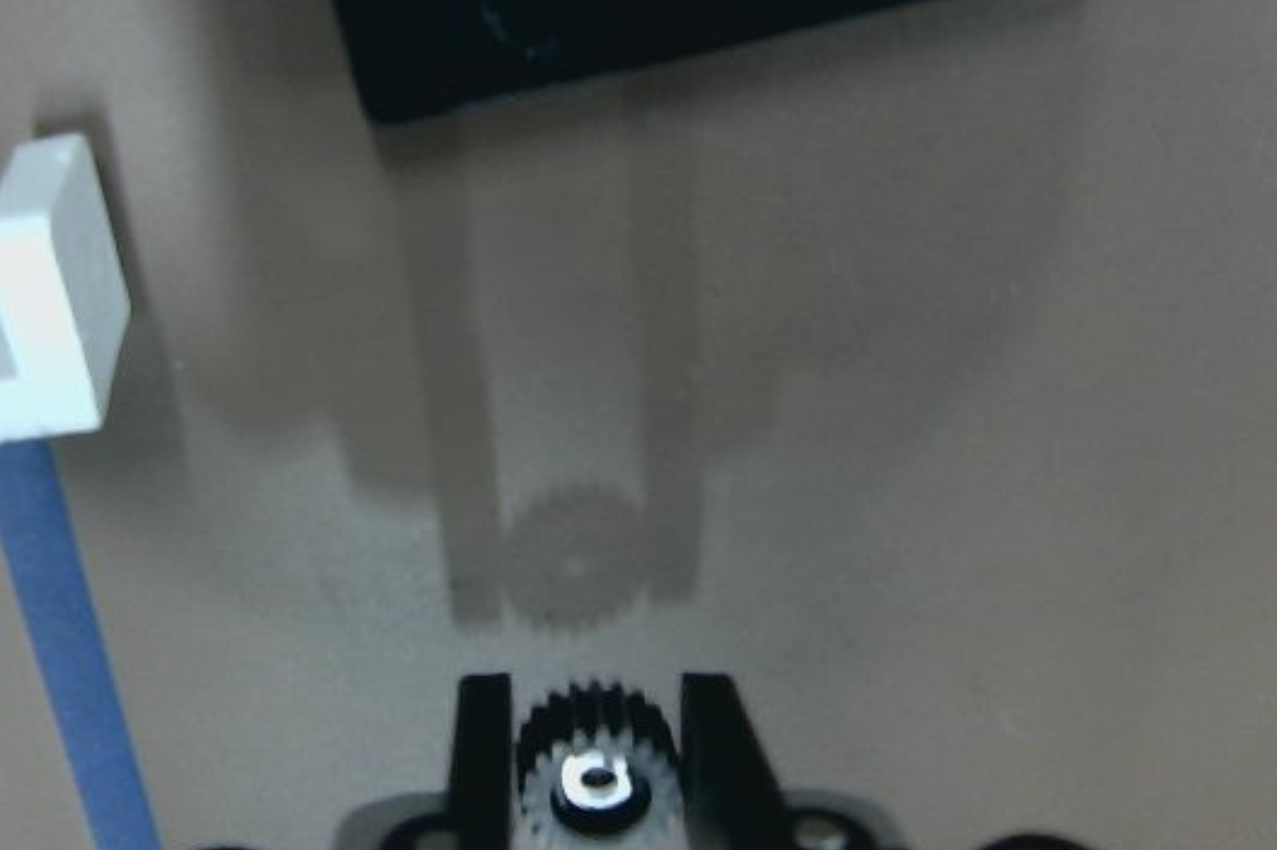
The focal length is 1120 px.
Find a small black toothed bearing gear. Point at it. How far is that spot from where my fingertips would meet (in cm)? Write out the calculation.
Where the fingertips would meet: pixel (595, 743), depth ≈ 16.0 cm
Small black toothed bearing gear: pixel (594, 747), depth ≈ 14.6 cm
Ahead = object depth − fingertip depth = 14.6 − 16.0 = -1.4 cm
Right of the fingertips ≈ -0.1 cm
Down from the fingertips ≈ -0.5 cm
Distance = √(ahead² + right² + down²) = √((-1.4)² + (-0.1)² + (-0.5)²) = 1.5 cm
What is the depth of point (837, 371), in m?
0.158
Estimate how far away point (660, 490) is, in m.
0.164
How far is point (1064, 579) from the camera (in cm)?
18.0
